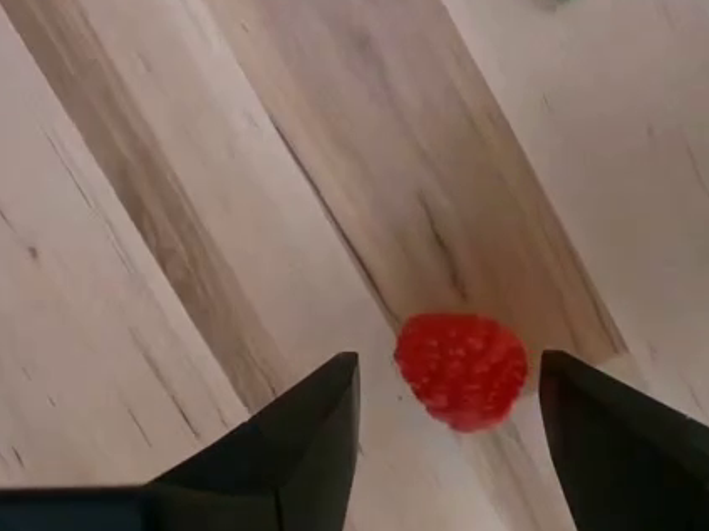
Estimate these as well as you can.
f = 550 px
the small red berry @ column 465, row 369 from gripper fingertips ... 5 mm
